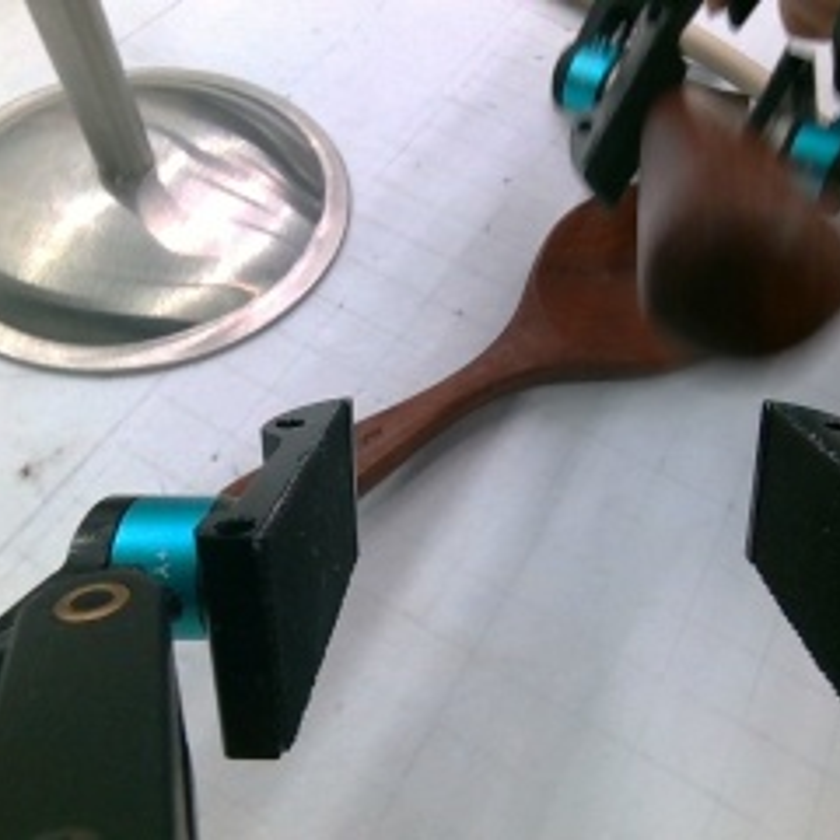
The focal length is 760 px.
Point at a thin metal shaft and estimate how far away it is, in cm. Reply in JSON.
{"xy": [113, 131], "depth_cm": 24.1}
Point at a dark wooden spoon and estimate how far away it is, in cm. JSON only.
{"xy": [579, 337], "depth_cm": 24.5}
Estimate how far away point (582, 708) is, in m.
0.201
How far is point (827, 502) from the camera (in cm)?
8.9
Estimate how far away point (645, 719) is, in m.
0.201
